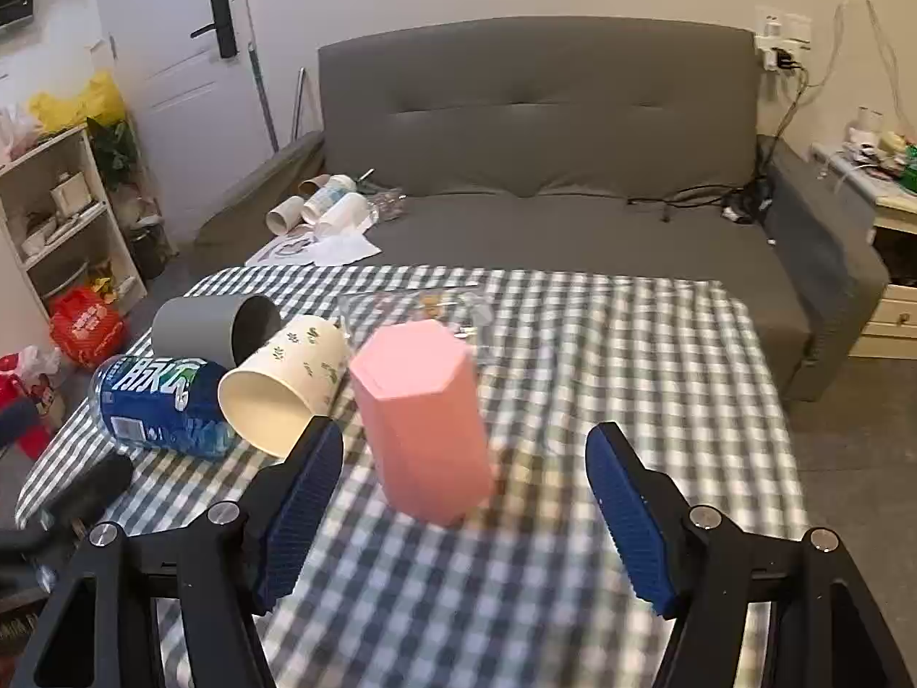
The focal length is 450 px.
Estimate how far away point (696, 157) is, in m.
0.917
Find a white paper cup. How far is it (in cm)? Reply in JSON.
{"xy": [286, 383], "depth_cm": 23.5}
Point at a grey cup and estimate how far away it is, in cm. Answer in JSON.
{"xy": [226, 328], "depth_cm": 28.2}
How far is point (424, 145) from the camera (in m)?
1.116
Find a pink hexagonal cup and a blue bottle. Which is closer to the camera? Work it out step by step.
Pink hexagonal cup: pixel (415, 386), depth ≈ 17.7 cm
Blue bottle: pixel (150, 403), depth ≈ 23.1 cm
Comparison: 17.7 < 23.1
Answer: pink hexagonal cup
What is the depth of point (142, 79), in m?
1.351
